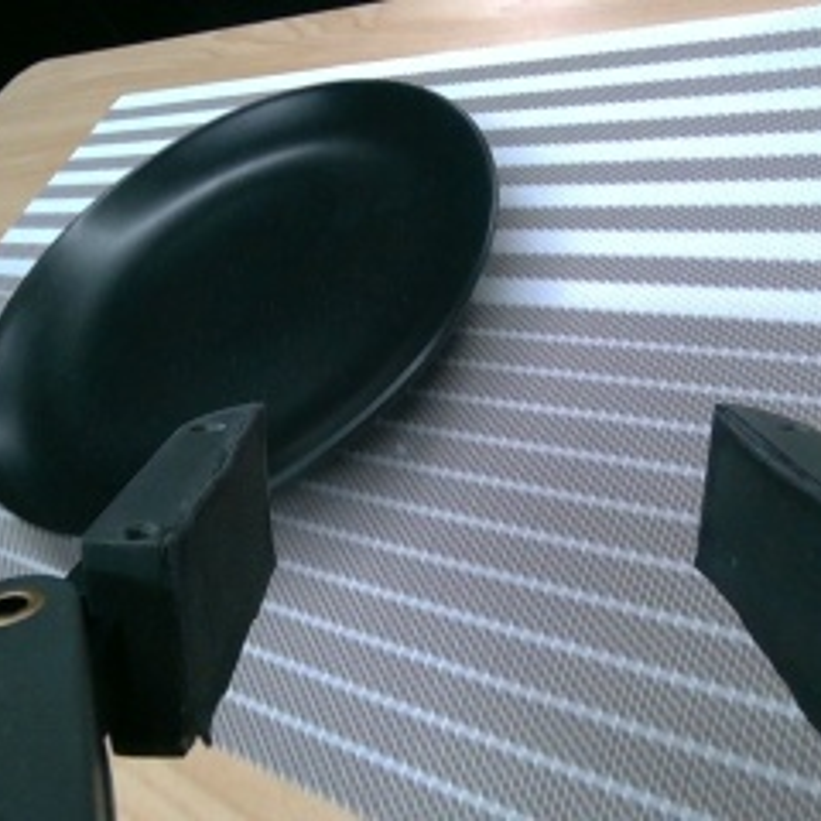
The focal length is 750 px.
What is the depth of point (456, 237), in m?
0.241
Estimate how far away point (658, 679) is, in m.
0.164
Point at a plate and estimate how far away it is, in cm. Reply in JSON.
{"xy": [258, 278], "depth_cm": 29.2}
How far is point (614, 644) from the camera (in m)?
0.172
